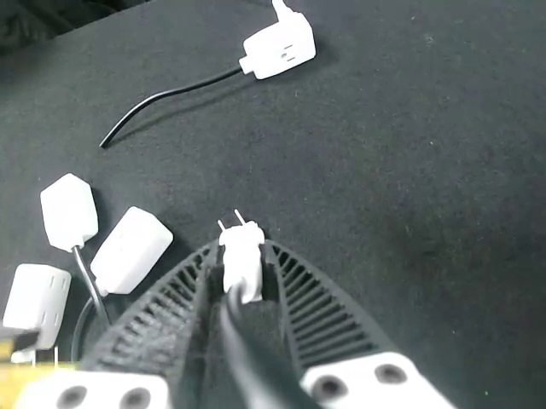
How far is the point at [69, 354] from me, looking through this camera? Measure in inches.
Close to 9.4 in.

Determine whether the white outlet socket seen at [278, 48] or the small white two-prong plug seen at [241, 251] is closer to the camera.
Going with the small white two-prong plug.

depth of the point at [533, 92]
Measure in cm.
It's about 22.8 cm away.

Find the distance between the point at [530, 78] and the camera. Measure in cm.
It's 23.2 cm away.

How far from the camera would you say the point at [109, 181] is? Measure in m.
Depth: 0.290 m.

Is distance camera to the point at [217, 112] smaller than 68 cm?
Yes

